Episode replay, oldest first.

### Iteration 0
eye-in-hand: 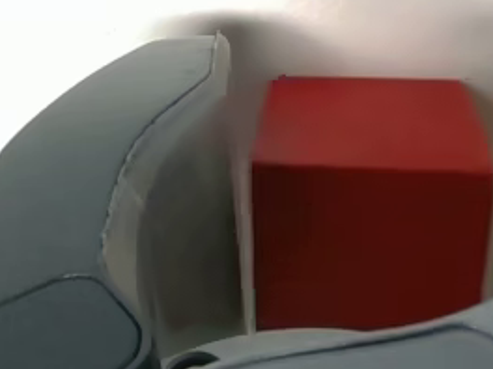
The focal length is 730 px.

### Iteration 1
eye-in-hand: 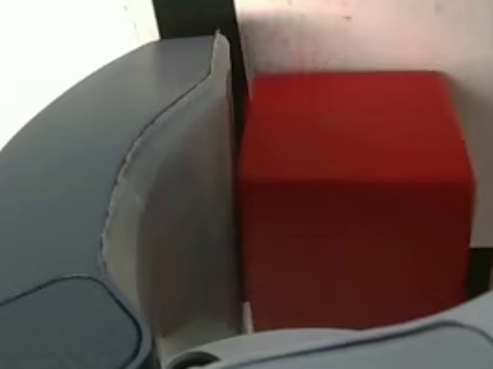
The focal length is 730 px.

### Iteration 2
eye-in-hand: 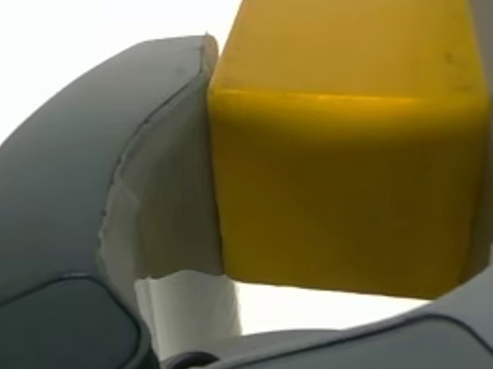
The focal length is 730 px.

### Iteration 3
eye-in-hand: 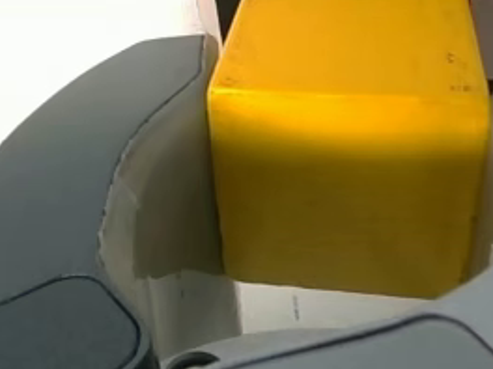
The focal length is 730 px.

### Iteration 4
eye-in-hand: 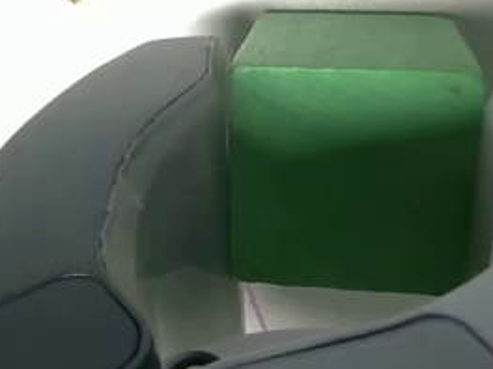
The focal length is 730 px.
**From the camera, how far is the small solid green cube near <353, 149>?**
0.109 m

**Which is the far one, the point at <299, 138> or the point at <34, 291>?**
The point at <299, 138>

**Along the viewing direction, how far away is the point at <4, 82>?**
0.172 m

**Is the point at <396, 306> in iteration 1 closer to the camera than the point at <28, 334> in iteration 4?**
No

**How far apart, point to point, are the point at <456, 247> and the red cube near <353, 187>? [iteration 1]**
0.021 m

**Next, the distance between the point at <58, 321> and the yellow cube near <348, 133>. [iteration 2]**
0.048 m

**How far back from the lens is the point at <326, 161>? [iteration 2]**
0.105 m

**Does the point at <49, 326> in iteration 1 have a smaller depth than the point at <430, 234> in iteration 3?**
Yes

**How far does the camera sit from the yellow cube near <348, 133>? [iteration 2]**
0.101 m

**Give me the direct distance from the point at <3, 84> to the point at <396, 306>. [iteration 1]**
0.106 m

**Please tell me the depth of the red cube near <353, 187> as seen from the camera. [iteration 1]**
0.123 m

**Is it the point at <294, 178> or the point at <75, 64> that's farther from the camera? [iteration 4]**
The point at <75, 64>

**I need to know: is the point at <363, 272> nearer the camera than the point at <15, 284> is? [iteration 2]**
No

